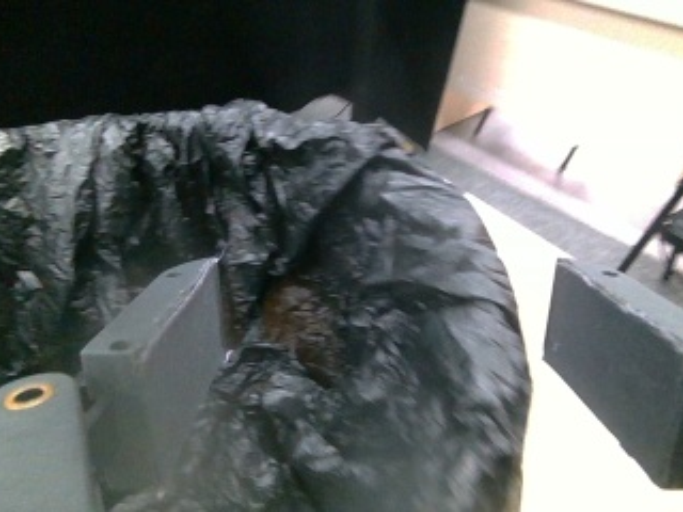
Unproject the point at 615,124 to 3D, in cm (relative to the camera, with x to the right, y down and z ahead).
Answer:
(89.3, -42.8, 149.6)

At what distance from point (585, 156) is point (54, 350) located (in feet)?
6.843

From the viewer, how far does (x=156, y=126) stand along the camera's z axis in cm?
22.7

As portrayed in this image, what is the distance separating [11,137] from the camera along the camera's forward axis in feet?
0.674

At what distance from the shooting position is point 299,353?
0.820 ft

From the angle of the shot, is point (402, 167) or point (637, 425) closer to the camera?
point (637, 425)

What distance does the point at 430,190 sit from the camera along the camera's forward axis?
0.185 m

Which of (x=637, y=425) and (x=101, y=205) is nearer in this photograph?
(x=637, y=425)

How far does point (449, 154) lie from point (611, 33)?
0.742 metres

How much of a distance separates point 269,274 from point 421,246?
0.109m

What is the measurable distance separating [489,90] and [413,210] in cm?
185.0

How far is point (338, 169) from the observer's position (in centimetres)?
20.5

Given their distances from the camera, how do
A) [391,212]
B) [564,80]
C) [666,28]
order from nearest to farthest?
[391,212] < [666,28] < [564,80]

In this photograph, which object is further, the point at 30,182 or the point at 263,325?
the point at 263,325

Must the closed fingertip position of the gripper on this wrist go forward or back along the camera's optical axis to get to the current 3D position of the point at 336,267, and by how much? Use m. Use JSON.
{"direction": "forward", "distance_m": 0.118}

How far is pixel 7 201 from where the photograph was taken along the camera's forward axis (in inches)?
7.94

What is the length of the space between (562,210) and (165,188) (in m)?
1.758

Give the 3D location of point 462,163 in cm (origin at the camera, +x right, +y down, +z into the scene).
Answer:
(50.7, -39.1, 194.7)

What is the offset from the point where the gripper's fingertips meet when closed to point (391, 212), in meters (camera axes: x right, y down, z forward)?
(0.011, -0.024, 0.075)

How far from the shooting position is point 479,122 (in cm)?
220.0

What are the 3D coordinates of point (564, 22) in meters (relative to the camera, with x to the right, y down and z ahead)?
(0.723, -0.758, 1.488)

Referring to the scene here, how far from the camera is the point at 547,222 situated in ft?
5.481

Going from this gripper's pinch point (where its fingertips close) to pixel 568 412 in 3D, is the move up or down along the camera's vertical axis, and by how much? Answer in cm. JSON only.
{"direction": "down", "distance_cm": 13.5}

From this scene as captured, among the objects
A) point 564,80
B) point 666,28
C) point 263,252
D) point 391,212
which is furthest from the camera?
point 564,80

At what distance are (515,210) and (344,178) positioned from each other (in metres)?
1.657

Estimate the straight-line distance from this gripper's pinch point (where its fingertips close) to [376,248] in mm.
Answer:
83

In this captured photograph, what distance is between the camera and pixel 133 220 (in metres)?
0.227
